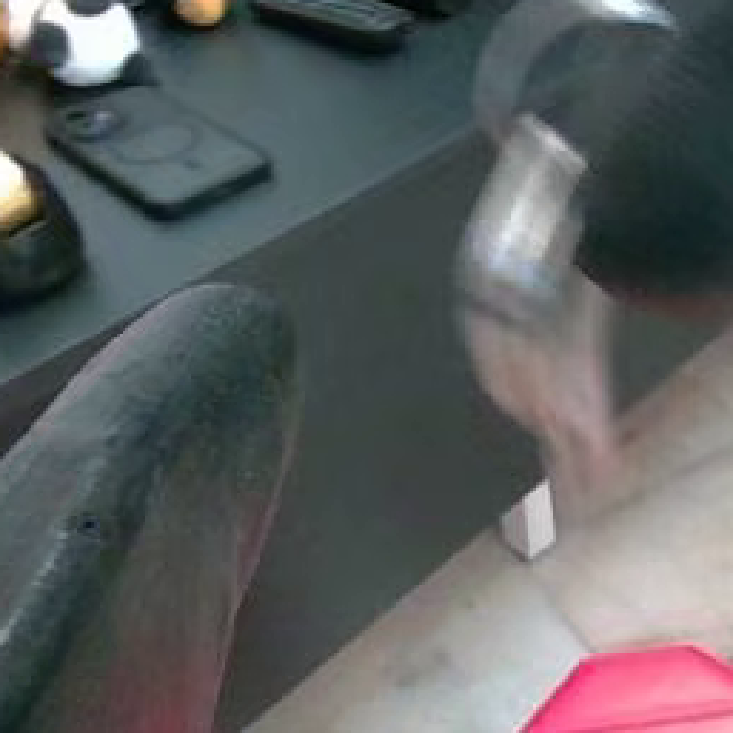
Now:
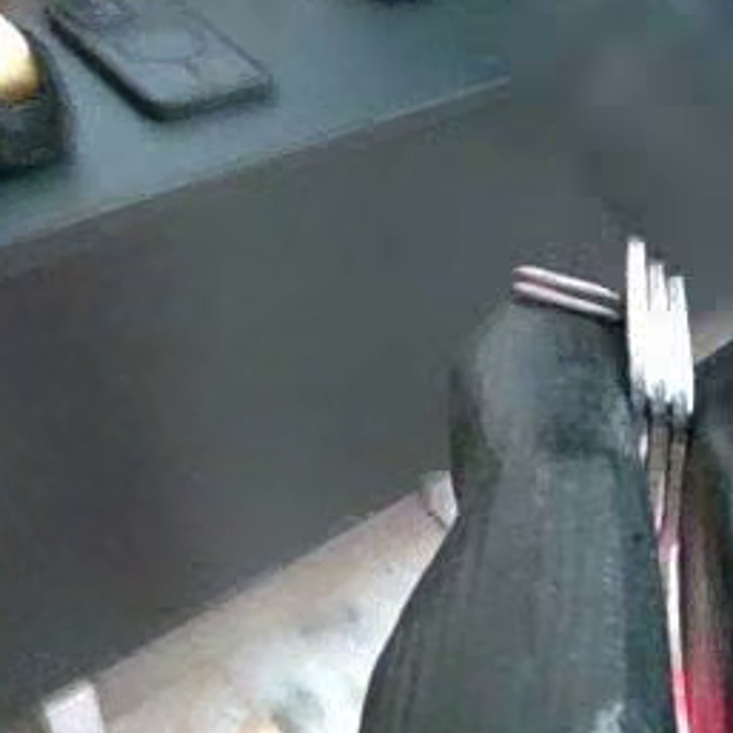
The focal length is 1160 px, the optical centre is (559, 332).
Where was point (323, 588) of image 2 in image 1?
[413, 639]
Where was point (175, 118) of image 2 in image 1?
[182, 214]
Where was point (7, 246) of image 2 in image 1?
[36, 370]
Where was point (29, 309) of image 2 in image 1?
hidden
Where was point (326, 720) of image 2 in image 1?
out of view
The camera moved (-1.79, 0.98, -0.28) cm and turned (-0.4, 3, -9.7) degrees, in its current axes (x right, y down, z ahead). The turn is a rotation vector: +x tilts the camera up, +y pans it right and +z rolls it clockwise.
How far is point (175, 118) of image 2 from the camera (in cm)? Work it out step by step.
In image 1: (182, 214)
Lens distortion: small
Without the rotation = (182, 214) rotated by (0.4, -3, 9.7) degrees = (140, 135)
Parallax in x = 140 − 175 = -35 px
Pixels from centre = 140 − 559 = -419 px
Depth = (focal length × move right − pixels from centre × move ahead) ÷ parallax = (1160 × (-1.79) − (-419) × (-0.28)) ÷ (-35) = (-2076.4 − 117.32) ÷ (-35) = -2193.72 ÷ (-35) = 62.7 cm
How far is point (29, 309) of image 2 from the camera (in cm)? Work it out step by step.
In image 1: hidden, so can't triangulate
Depth by eye ≈ 54.7 cm
